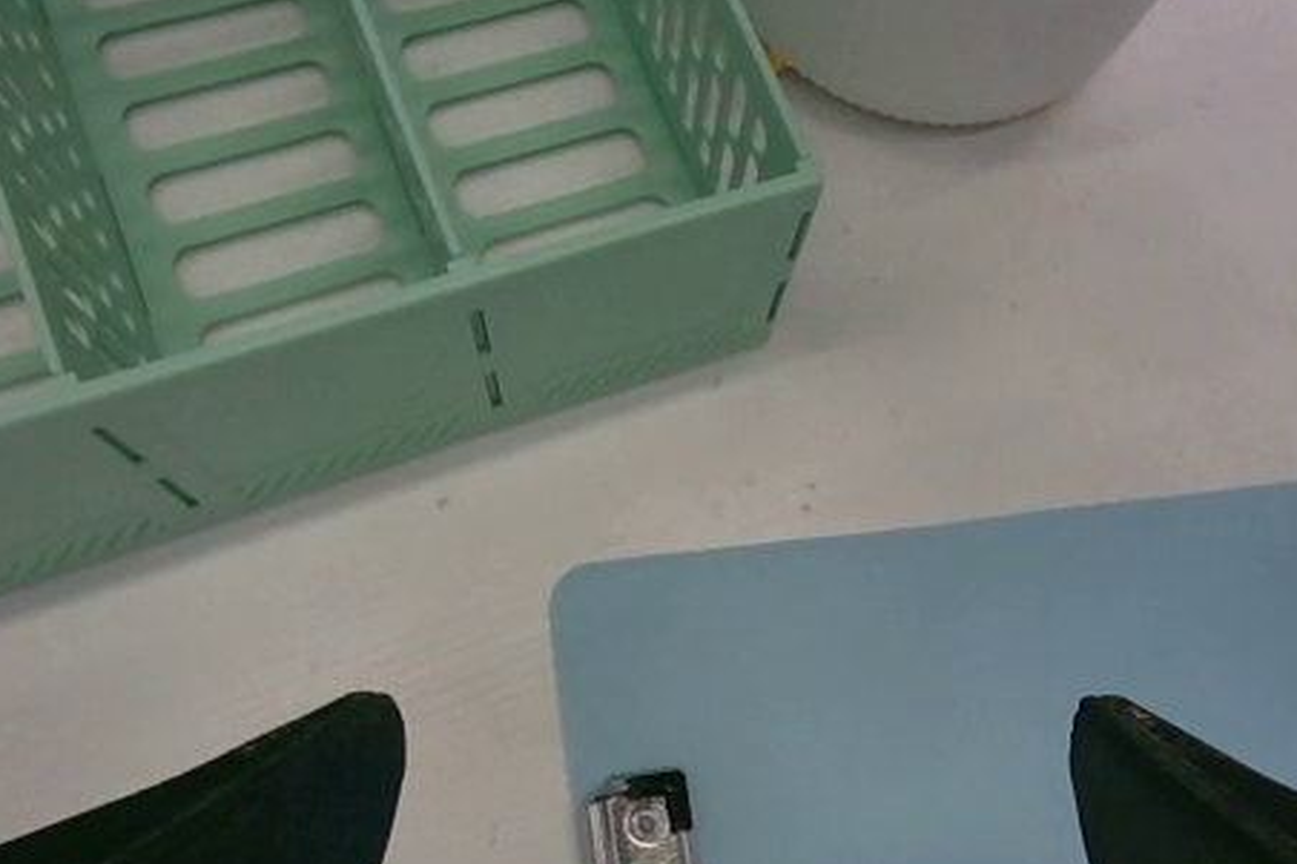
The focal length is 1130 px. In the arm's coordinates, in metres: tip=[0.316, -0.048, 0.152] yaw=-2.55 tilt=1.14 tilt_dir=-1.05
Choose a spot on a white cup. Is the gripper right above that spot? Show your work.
White cup: at (959, 12)
Where the gripper would land: (670, 798)
Error right in the image ≈ 0.066 m
Error up in the image ≈ 0.194 m
Image right, in the arm's axes = (cos(yaw), sin(yaw)) = (cos(-2.55), sin(-2.55)) = (-0.830, -0.558)
Image up, in the arm's axes = (-sin(yaw), cos(yaw)) = (0.558, -0.830)
Move = error right × image right + error up × image up = 0.066 × (-0.830, -0.558) + 0.194 × (0.558, -0.830) = (0.053, -0.198) m
Target = tip + move = (0.316, -0.048) + (0.053, -0.198) = (0.369, -0.246) m
Length of the move = √(0.053² + (-0.198)²) = 0.205 m
Lined up (within 0.02 m)? 0.205 ≥ 0.02, so no
